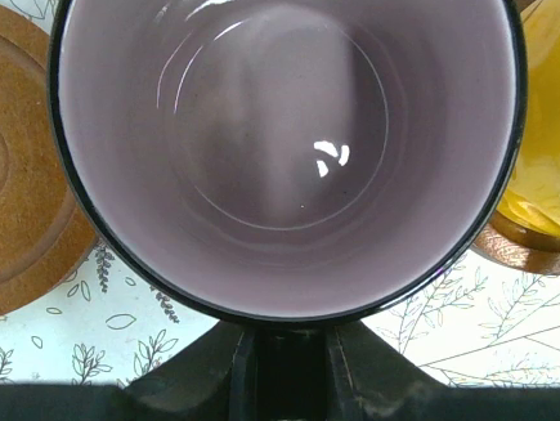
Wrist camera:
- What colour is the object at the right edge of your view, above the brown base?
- It is yellow.
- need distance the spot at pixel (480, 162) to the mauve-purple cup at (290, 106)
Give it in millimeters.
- approximately 54 millimetres
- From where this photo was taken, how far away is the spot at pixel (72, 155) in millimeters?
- approximately 90 millimetres
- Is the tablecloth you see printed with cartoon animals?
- No, with leafy plants.
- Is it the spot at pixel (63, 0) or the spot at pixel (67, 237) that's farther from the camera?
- the spot at pixel (67, 237)
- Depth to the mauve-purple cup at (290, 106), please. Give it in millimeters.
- approximately 134 millimetres
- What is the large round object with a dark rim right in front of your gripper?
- It is a cup, seen from above.
